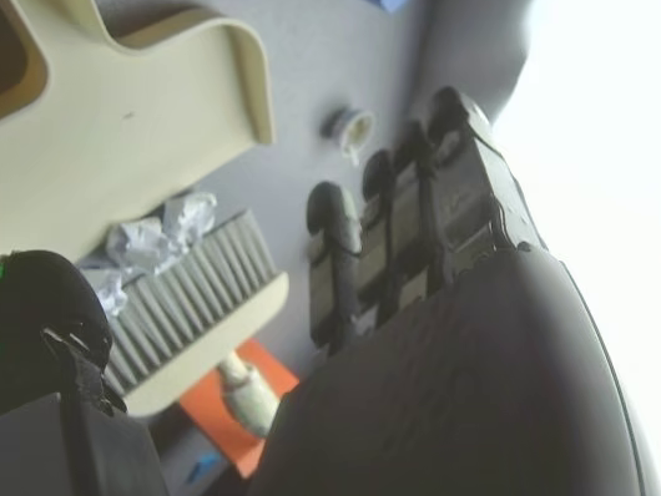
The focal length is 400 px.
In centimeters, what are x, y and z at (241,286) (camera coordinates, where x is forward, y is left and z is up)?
(33.6, 7.2, -3.1)

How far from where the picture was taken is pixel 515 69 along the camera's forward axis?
0.34 metres

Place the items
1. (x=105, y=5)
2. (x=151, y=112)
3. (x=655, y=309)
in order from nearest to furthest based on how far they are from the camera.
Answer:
(x=105, y=5)
(x=151, y=112)
(x=655, y=309)

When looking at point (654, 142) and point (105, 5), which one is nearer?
point (105, 5)

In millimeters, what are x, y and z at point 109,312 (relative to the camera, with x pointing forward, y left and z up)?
(241, 126, -37)

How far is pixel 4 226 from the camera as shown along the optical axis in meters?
0.20

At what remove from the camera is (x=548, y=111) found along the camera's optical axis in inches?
13.95

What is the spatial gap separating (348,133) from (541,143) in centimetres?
19.6

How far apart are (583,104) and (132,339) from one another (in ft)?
1.30

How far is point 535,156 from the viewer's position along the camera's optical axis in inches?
15.71

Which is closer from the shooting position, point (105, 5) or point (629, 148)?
point (105, 5)

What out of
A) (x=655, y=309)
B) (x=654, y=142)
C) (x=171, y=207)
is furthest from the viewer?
(x=655, y=309)

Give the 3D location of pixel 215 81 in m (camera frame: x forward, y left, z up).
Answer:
(0.231, 0.063, 0.092)

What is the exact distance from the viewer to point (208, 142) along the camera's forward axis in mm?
254

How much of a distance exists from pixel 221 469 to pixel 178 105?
0.73 metres

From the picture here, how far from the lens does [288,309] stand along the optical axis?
1.655 feet

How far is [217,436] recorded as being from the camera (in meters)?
0.41

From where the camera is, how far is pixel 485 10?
32.6 cm

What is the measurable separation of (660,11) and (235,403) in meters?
0.42

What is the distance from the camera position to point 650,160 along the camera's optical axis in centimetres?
33.0

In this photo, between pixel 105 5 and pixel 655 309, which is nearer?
pixel 105 5

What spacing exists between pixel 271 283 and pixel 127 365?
121mm

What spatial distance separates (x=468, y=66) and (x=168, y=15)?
265 mm
